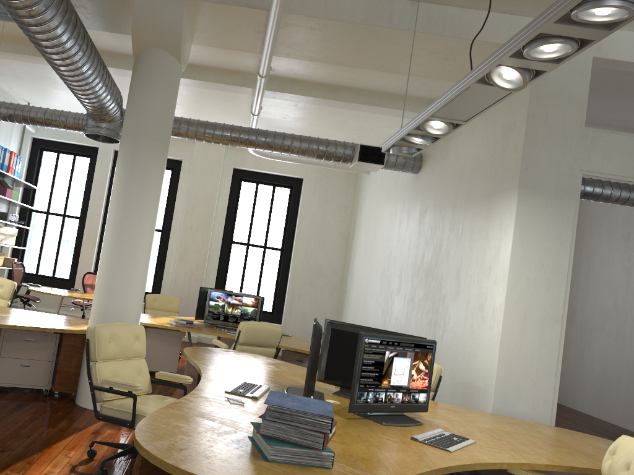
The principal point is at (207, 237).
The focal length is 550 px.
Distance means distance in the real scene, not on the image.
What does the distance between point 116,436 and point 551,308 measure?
13.6 feet

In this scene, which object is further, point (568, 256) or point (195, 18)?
point (195, 18)

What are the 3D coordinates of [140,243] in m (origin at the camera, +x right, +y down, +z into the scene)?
(-0.68, 0.07, 5.58)

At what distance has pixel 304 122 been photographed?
980 centimetres

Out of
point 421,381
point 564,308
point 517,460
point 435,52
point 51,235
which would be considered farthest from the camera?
point 51,235

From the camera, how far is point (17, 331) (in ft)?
18.2

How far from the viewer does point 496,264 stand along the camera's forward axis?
5364mm

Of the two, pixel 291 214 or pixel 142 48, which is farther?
pixel 291 214

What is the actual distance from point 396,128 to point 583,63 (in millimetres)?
4062

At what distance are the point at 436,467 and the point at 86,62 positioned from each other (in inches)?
189

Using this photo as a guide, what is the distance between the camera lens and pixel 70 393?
590 cm

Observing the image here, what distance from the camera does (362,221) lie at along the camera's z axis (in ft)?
36.3

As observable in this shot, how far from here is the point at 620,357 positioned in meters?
9.89

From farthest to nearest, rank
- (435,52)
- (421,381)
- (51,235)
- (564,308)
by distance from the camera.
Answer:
(51,235) > (435,52) > (564,308) > (421,381)

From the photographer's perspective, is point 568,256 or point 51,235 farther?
point 51,235

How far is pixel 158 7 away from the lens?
17.9 ft

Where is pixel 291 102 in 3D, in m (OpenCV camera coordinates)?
(1.36, -2.18, 8.83)

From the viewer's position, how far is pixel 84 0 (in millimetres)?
5774

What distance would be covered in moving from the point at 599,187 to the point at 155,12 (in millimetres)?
6824

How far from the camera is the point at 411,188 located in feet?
27.3

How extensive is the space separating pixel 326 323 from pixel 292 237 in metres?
7.91

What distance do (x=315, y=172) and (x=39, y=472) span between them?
9.69 meters

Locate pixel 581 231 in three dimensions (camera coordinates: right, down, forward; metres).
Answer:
(7.86, -0.12, 11.53)
